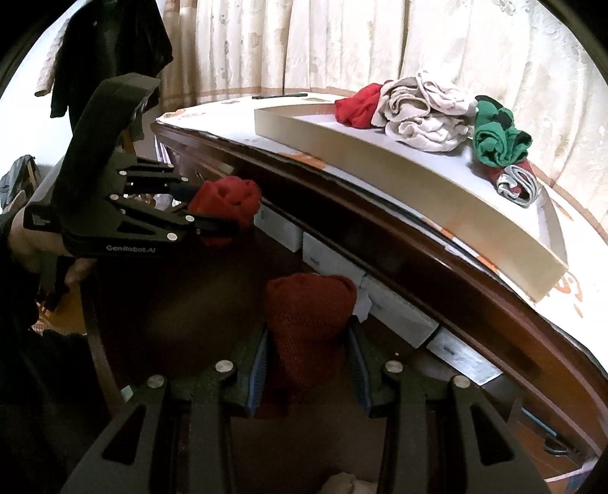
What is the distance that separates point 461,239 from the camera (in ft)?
0.367

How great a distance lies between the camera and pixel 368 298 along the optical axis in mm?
241

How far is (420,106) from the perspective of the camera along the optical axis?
7.80 inches

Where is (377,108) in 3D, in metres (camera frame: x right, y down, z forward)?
(0.089, -0.193, 0.239)

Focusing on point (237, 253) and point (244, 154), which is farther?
point (237, 253)

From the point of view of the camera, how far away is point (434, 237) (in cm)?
11.8

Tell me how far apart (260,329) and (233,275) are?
203 mm

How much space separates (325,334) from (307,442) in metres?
0.140

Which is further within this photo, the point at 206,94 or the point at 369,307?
the point at 206,94

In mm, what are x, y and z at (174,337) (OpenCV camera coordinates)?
(-149, 85, 222)

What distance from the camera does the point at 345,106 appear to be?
25.5 cm

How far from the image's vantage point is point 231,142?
0.212 meters

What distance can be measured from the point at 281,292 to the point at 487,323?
0.123 metres

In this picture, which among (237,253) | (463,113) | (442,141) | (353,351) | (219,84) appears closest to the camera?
(353,351)

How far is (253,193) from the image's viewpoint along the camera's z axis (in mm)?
193

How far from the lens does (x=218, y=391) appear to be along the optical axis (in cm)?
6.4

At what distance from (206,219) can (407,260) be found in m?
0.147

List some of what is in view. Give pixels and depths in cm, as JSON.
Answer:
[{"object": "dark red roll", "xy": [310, 331], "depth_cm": 9.9}, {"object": "open drawer", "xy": [182, 315], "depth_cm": 24.3}]
